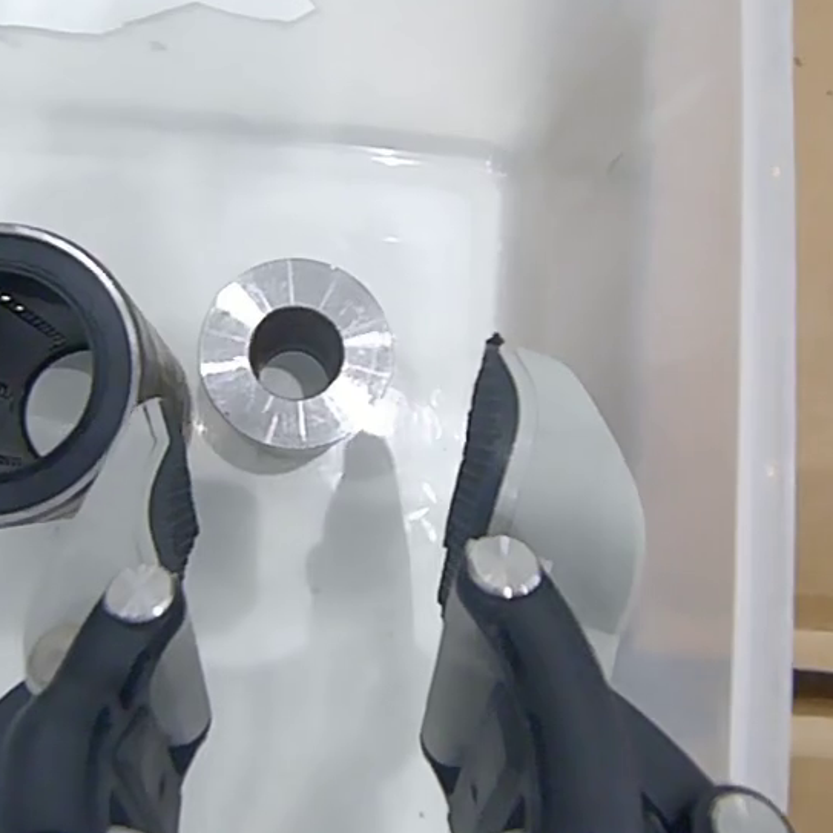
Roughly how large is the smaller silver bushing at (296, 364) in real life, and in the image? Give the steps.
Physical span ~ 3.8 cm
Edge pixels: (296, 258), (296, 451)
Span in pixels = 451 - 258 = 193 px
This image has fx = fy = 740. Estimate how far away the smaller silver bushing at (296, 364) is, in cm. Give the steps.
Distance = focal length * physical span / span in pixels = 740 * 3.8 / 193 = 14.6 cm
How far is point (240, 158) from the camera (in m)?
0.20
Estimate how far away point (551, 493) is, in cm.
9.9
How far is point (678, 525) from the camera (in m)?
0.12
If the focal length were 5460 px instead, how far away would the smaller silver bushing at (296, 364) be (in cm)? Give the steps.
Distance = focal length * physical span / span in pixels = 5460 * 3.8 / 193 = 107.5 cm
